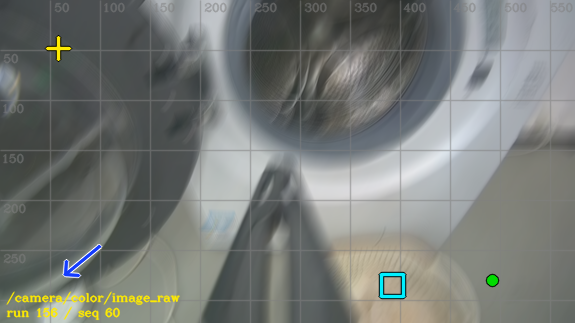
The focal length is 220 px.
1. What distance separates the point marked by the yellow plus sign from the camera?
20.7 cm
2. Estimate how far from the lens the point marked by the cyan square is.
37.5 cm
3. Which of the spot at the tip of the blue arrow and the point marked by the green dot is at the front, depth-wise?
The spot at the tip of the blue arrow
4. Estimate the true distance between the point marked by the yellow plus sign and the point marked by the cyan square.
55.7 cm
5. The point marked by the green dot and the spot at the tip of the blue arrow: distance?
83.7 cm
